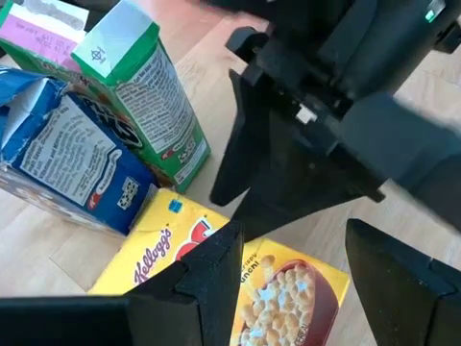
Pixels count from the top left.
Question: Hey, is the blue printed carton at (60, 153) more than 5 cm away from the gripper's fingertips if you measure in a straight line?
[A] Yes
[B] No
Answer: A

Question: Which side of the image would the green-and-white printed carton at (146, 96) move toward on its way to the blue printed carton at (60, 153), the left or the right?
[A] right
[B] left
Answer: B

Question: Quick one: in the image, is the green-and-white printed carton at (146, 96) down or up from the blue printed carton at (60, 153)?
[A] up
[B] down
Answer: A

